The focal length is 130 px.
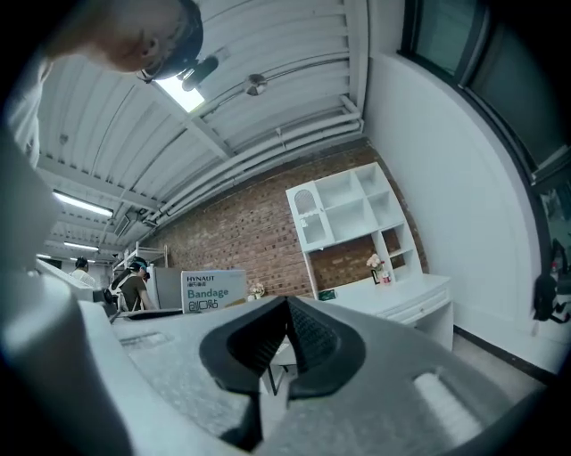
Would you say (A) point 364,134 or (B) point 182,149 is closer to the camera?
(B) point 182,149

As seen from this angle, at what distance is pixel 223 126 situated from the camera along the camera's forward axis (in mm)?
1404

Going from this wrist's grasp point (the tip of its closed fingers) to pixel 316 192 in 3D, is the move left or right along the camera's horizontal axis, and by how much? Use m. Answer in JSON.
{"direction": "right", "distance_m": 0.314}

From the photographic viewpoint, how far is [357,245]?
138.5cm

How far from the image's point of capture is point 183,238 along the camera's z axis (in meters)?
2.189

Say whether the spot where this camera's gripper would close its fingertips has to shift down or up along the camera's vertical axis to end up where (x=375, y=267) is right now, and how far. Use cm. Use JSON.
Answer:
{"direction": "down", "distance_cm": 33.8}

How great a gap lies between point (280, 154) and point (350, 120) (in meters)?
1.043

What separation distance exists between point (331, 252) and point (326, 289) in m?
0.424

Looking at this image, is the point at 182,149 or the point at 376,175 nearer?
the point at 376,175

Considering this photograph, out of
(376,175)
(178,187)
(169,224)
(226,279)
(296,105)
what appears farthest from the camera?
(169,224)

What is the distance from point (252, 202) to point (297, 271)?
1.130 m

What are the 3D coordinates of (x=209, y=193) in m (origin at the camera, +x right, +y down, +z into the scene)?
(-1.223, -0.549, 1.956)

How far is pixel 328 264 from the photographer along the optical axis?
1434 millimetres

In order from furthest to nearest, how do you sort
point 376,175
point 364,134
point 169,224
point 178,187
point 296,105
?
point 169,224
point 178,187
point 364,134
point 296,105
point 376,175

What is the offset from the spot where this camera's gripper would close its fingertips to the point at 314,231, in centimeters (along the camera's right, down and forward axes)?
(27.8, -2.2, 112.9)

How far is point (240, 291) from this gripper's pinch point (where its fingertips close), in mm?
102

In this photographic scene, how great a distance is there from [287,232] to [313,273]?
1.883 ft

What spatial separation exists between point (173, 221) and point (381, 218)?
362.7 centimetres

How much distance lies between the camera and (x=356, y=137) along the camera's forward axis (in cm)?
162.0

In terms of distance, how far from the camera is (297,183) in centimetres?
174.1

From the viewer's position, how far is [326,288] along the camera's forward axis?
1.388 meters

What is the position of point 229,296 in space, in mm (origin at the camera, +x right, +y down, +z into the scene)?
(-78, 96, 168)

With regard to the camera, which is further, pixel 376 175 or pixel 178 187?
pixel 178 187

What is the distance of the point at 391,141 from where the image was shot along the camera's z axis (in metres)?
1.135

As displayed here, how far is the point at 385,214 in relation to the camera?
1283 mm

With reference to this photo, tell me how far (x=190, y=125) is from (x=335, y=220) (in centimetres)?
193.6

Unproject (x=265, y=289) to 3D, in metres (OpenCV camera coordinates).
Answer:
(-0.249, 0.762, 1.573)
